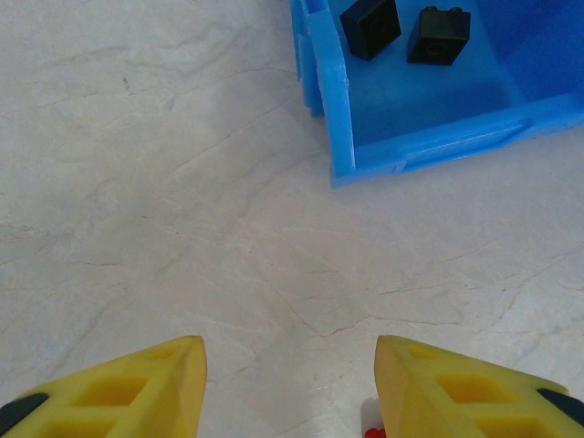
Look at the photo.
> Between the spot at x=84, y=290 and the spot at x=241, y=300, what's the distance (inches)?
about 4.6 in
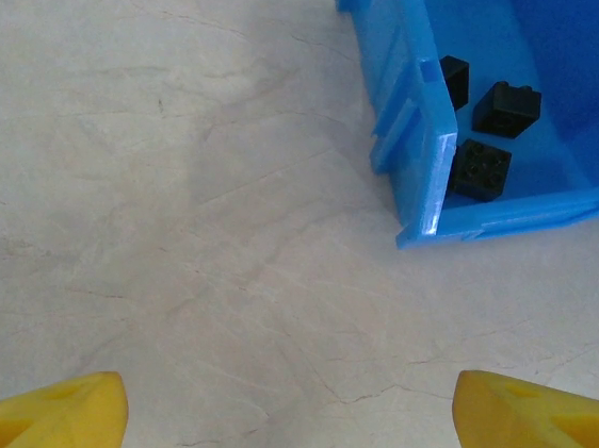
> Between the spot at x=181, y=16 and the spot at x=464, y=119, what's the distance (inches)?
about 9.0 in
